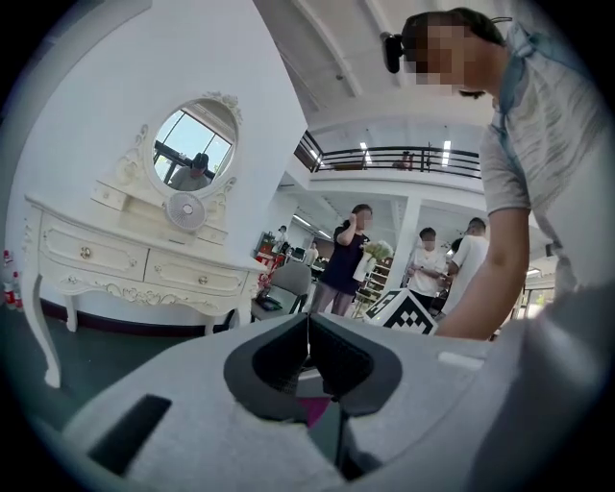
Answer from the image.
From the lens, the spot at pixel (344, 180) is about two hundred ninety-one centimetres away.
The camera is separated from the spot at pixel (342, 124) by three hundred sixty-five centimetres.
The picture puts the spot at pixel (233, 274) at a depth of fifty-six centimetres.
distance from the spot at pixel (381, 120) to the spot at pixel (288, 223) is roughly four hundred twenty-five centimetres
